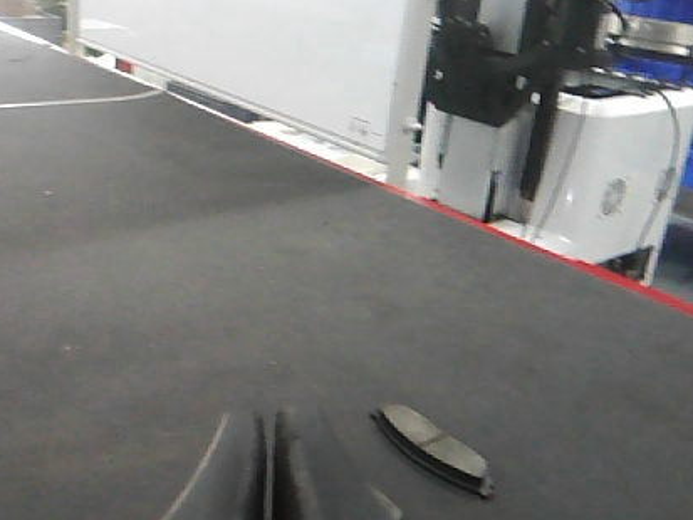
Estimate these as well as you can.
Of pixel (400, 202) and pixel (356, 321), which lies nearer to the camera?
pixel (356, 321)
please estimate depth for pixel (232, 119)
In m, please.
1.533
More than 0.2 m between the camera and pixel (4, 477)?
Yes.
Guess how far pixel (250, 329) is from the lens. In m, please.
0.775
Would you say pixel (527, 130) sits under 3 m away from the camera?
Yes.
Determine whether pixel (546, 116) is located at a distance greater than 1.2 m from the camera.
Yes.
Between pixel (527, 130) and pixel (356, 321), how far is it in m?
1.199
